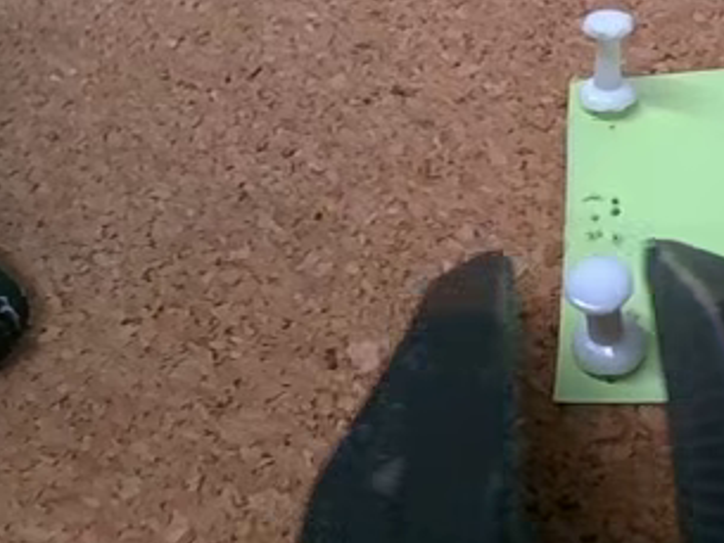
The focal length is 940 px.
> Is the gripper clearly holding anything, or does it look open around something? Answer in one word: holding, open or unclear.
Open
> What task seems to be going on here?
Pinning or unpinning a note on a corkboard
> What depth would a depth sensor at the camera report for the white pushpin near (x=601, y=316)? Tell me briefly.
That's 9.3 centimetres.
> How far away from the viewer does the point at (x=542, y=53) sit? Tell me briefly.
The depth is 13.4 centimetres.
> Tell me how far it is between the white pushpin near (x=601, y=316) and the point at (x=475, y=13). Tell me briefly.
Approximately 6.7 centimetres.
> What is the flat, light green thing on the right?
A piece of paper
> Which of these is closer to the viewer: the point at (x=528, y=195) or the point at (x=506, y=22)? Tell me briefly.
The point at (x=528, y=195) sits closer.
